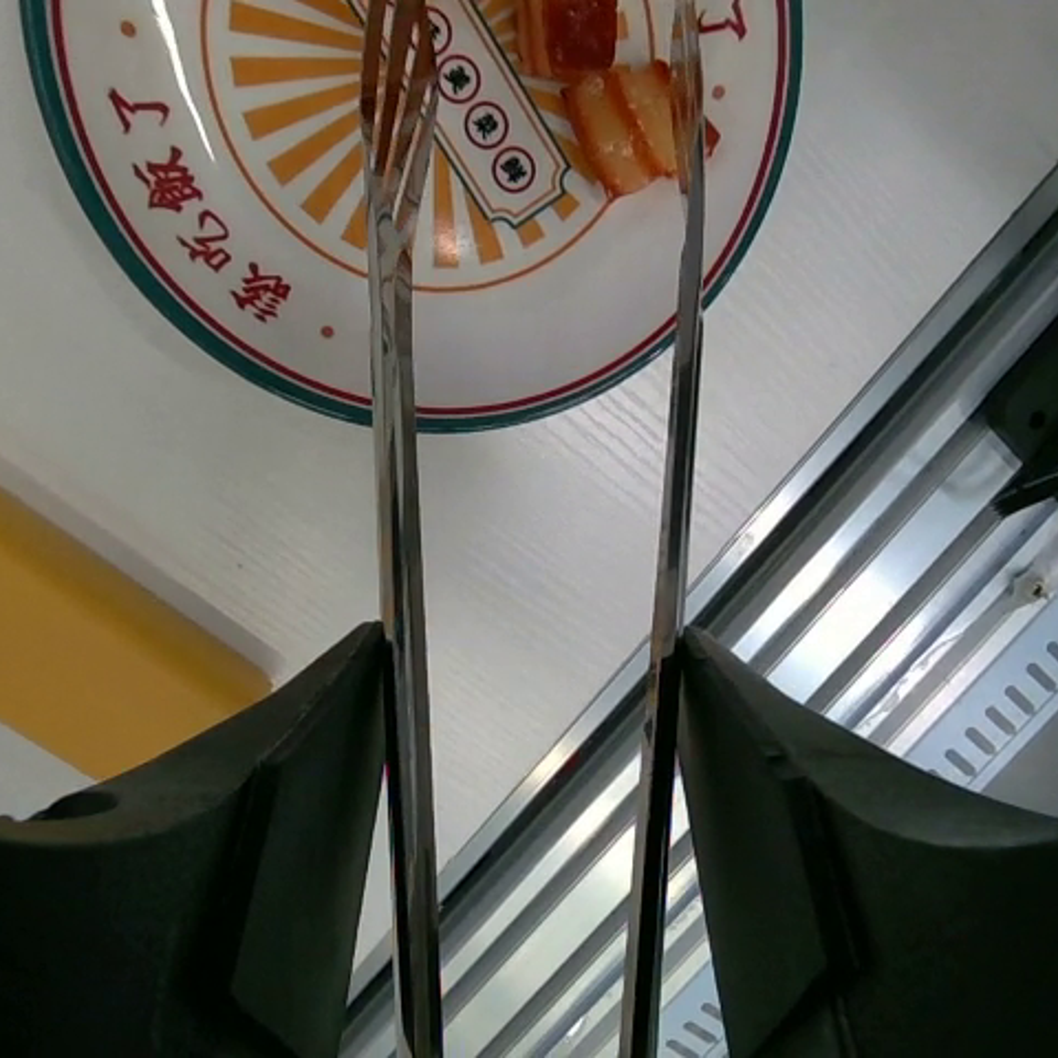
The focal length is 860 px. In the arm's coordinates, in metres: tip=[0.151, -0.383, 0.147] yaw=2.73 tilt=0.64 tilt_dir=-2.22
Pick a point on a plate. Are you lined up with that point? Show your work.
Plate: pixel (199, 115)
Where the gripper would land if it went straight down: (466, 497)
Offset right in the picture: about -0.072 m
Offset up in the picture: about 0.108 m
Picture right, in the arm's axes = (cos(yaw), sin(yaw)) = (cos(2.73), sin(2.73)) = (-0.916, 0.400)
Picture up, in the arm's axes = (-sin(yaw), cos(yaw)) = (-0.400, -0.916)
Move = offset right * picture right + offset up * picture up = -0.072 * (-0.916, 0.400) + 0.108 * (-0.400, -0.916) = (0.023, -0.128) m
New position = tip + move = (0.151, -0.383) + (0.023, -0.128) = (0.174, -0.511) m
Length of the move = sqrt(0.023^2 + (-0.128)^2) = 0.130 m
Lined up (within 0.02 m)? 0.130 >= 0.02, so no
